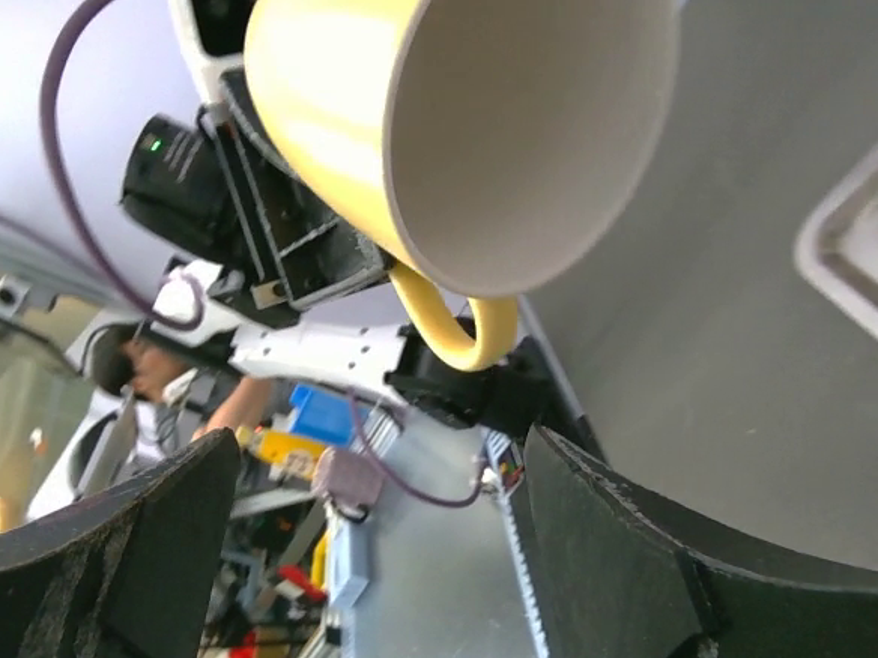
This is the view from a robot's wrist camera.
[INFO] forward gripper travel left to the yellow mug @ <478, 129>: 0.06 metres
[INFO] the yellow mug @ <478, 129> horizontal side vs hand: right
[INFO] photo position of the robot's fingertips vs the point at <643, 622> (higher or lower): higher
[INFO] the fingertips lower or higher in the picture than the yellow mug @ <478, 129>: lower
